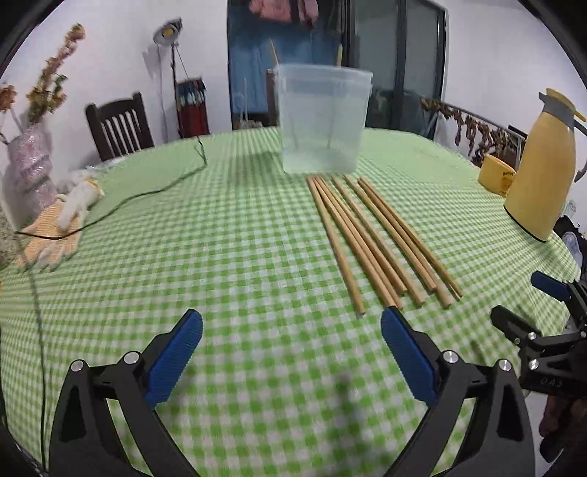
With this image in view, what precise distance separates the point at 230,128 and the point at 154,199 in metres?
1.75

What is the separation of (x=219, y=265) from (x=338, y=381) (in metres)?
0.14

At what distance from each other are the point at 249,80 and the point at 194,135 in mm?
1709

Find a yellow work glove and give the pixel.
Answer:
[55, 228]

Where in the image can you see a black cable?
(146, 193)

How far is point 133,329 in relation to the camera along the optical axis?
0.465 feet

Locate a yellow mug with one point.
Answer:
[496, 176]

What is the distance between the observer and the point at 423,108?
1631mm

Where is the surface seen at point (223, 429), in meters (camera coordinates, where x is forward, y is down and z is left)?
(0.097, 0.107, 0.039)

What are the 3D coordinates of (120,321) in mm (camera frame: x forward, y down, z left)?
(145, 63, 146)

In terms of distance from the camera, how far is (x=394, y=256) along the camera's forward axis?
203 mm

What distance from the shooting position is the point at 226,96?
1.51 m

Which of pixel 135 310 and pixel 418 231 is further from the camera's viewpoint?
pixel 418 231

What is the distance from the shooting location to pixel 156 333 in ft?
0.47

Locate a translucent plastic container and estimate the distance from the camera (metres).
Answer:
(323, 117), 0.293 metres

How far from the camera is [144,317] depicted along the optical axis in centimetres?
15.2

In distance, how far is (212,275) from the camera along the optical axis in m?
0.19

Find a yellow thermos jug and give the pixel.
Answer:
[542,172]

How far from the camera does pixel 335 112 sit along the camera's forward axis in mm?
288

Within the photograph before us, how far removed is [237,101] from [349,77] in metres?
2.99

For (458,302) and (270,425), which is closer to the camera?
(270,425)

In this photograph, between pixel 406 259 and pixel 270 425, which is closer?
pixel 270 425
